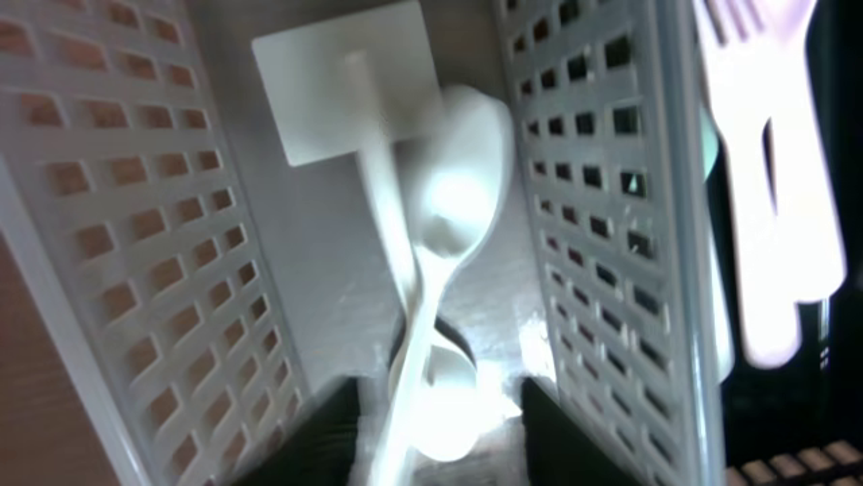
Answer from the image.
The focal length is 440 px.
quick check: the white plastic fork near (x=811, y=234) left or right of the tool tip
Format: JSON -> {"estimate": "right"}
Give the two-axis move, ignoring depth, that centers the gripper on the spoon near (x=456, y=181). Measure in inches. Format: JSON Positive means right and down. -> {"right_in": 0.3, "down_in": -0.9}
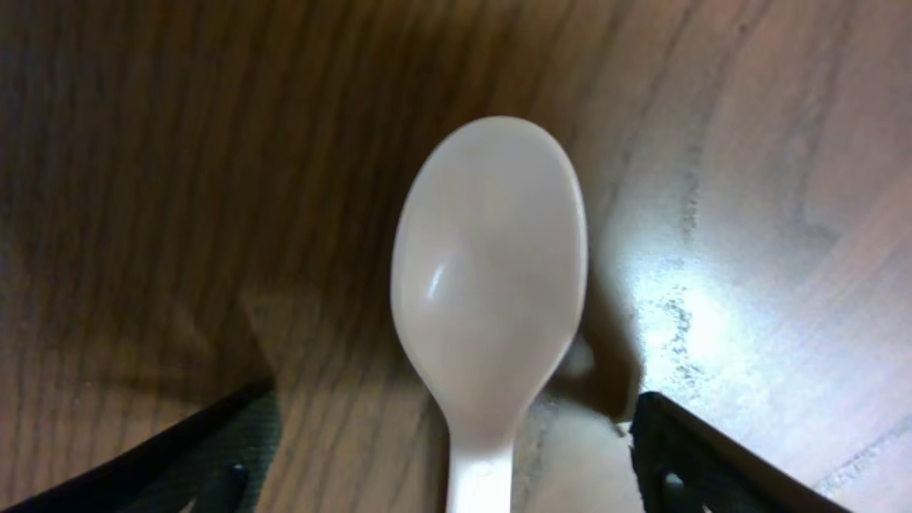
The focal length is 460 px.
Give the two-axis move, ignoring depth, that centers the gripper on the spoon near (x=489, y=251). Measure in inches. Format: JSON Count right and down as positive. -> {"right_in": 0.3, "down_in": -1.5}
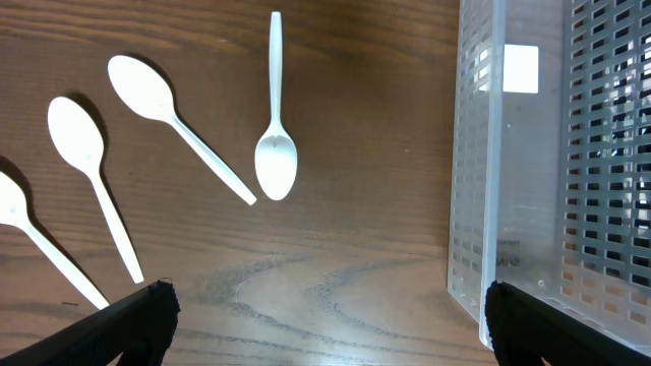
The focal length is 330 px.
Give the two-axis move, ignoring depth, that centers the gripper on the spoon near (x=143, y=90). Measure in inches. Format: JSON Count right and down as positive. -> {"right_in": -6.3, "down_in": -0.8}
